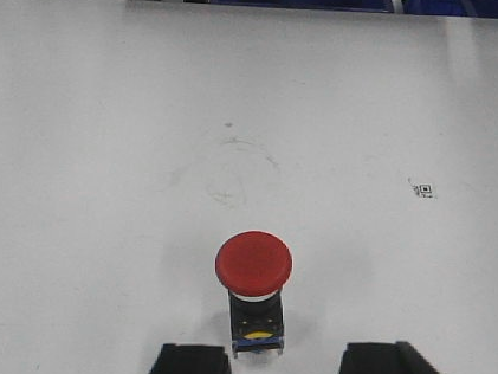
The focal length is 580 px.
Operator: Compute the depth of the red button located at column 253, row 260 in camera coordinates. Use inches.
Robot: In this image, the depth of the red button located at column 253, row 260 is roughly 11.5in.
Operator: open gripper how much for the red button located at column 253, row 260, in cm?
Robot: The physical width of the red button located at column 253, row 260 comes out to 3.8cm.
